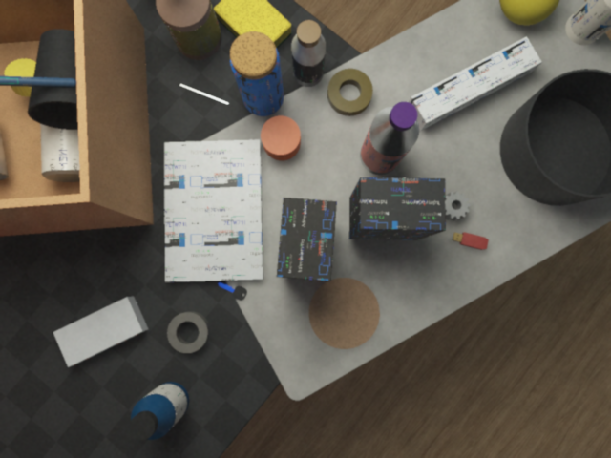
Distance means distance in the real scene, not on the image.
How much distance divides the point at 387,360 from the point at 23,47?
41.82 inches

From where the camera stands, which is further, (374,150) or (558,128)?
(558,128)

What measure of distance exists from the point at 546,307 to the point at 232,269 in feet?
3.253

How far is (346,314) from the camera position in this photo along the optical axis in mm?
724

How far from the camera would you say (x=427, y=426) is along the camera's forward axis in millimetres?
1325

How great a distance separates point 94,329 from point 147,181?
0.716ft

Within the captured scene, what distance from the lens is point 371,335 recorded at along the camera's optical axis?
721mm

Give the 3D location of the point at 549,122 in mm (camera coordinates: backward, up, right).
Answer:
(-750, 157, 360)

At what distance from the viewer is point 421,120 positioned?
729mm

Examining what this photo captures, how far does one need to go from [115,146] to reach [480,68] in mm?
508

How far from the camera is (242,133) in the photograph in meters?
0.754

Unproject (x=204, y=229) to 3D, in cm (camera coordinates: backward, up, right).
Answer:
(-72.6, -0.1, -14.4)

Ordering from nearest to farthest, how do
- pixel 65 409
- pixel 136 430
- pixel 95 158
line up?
1. pixel 95 158
2. pixel 136 430
3. pixel 65 409

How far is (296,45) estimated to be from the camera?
26.01 inches

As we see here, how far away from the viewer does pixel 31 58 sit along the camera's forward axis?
0.763m

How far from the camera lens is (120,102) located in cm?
64.0

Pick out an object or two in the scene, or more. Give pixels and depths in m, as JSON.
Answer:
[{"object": "bottle", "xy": [308, 53], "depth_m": 0.660}, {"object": "book", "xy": [213, 211], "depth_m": 0.728}]

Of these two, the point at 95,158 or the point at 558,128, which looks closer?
the point at 95,158
